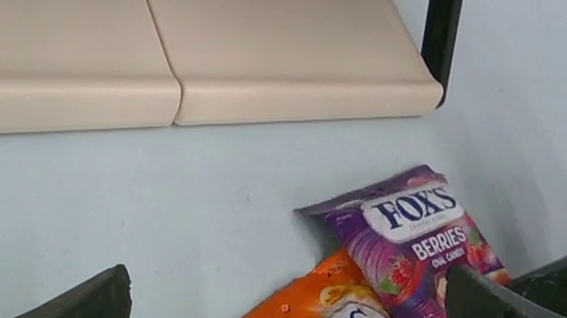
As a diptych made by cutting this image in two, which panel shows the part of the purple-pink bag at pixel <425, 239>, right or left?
right
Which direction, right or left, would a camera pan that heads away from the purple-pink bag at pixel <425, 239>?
left
